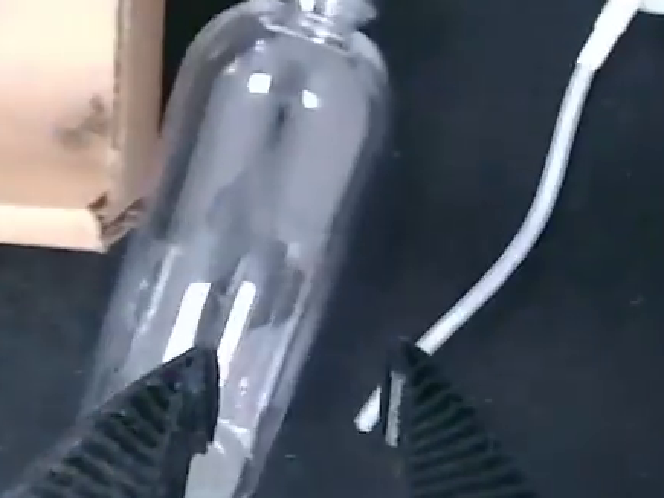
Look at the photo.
Query: Can you tell how far the surface at 310,16 is from the camera in centimetres?
Result: 12.6 cm
Query: Ranking the surface at 147,60 and the surface at 434,297 by distance from the camera, which comes out farther?
Result: the surface at 434,297
Query: Estimate depth: the surface at 438,460. (in centimetres)
Result: 10.0 cm
Query: In terms of depth, which comes first from the camera: the surface at 556,200 or the surface at 461,419?
Result: the surface at 461,419
Query: So how far away from us is the surface at 602,448 in this picture in centimetres?
Result: 17.5 cm
